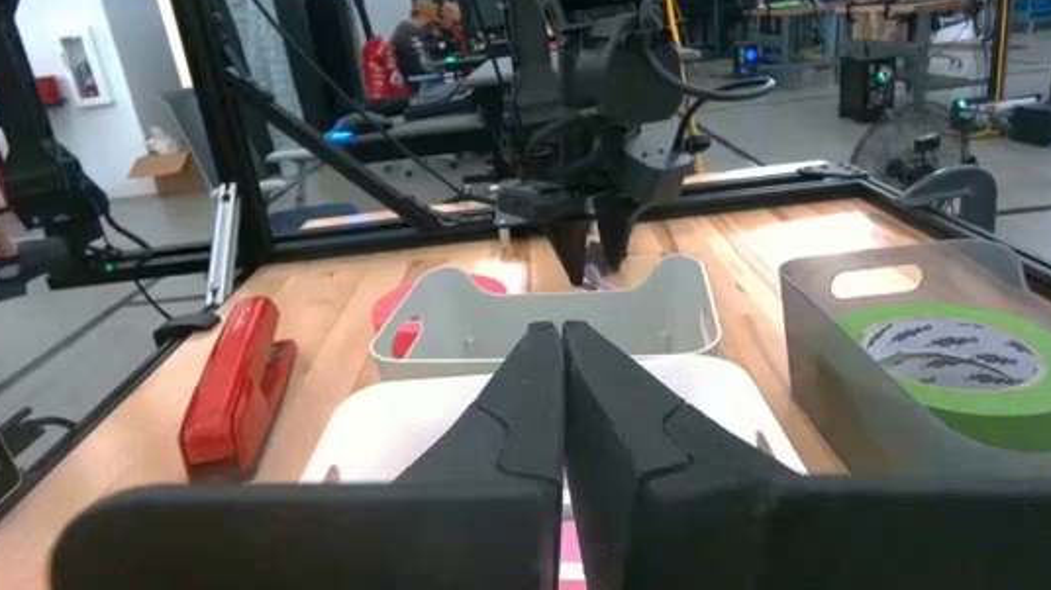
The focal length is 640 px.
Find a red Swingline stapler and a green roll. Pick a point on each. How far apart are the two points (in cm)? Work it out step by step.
Red Swingline stapler: at (238, 394), depth: about 40.9 cm
Green roll: at (991, 371), depth: about 30.9 cm
Offset in the image plane: about 41.3 cm
Depth offset = 40.9 - 30.9 = 10.0 cm
Straight-line distance = sqrt(offset in the image plane^2 + depth offset^2) = sqrt(41.3^2 + 10.0^2) = 42.5 cm
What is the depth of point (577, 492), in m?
0.086
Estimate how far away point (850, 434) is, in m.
0.325
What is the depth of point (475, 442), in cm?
6.5
